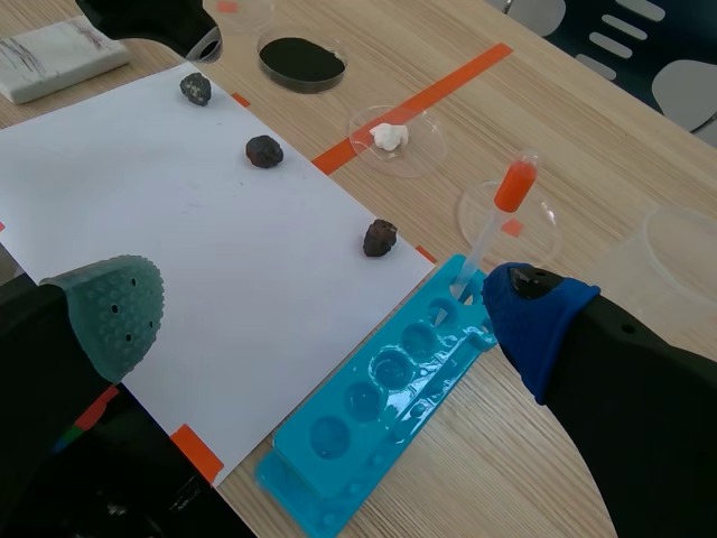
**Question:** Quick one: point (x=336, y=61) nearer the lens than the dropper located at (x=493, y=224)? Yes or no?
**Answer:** No

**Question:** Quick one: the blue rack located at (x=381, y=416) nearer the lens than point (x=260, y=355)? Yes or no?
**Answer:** Yes

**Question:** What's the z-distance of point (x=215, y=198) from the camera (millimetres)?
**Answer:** 334 millimetres

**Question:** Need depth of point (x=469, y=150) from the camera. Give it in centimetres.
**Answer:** 42 centimetres

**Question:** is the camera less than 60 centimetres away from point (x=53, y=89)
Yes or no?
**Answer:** Yes

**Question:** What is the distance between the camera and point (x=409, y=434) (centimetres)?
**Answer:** 21 centimetres

